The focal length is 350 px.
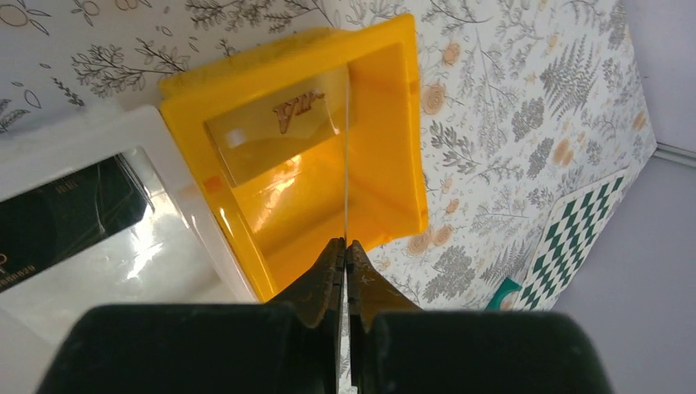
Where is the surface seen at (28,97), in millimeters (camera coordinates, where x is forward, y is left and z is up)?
(155, 143, 46)

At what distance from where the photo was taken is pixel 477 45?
31.2 cm

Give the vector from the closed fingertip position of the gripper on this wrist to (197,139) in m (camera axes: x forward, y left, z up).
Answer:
(-0.021, 0.054, 0.041)

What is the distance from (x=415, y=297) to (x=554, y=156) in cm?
29.3

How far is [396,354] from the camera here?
0.102 feet

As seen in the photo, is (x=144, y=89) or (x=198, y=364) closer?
(x=198, y=364)

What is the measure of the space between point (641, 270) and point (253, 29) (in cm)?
101.7

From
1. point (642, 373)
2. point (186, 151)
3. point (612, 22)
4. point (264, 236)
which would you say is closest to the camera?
point (186, 151)

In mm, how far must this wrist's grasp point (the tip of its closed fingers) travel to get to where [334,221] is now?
138

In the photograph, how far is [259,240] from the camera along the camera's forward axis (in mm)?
260

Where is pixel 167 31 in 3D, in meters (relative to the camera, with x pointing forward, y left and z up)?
(0.174, 0.091, 0.084)

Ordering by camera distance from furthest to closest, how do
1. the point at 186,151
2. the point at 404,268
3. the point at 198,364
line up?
1. the point at 404,268
2. the point at 186,151
3. the point at 198,364

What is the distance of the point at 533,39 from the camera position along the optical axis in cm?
35.8

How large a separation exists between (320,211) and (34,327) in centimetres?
18.6

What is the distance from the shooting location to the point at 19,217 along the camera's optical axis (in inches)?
6.02

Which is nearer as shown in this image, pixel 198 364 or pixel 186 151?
pixel 198 364

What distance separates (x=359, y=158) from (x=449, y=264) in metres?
0.27

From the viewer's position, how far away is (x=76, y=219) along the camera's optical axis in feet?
0.55

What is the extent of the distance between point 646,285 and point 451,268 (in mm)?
671

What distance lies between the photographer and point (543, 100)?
1.392 feet

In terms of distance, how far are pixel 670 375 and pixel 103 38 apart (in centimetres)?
111.9

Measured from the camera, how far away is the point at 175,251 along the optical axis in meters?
0.23

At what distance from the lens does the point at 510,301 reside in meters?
0.69

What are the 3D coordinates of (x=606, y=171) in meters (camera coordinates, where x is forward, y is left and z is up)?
(0.692, -0.510, 0.059)

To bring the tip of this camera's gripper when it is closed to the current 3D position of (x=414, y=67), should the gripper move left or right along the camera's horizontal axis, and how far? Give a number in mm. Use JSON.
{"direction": "right", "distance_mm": 35}

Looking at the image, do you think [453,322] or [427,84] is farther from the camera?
[427,84]

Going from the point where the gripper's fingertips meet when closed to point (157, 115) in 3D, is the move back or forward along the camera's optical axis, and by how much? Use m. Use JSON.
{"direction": "back", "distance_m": 0.030}
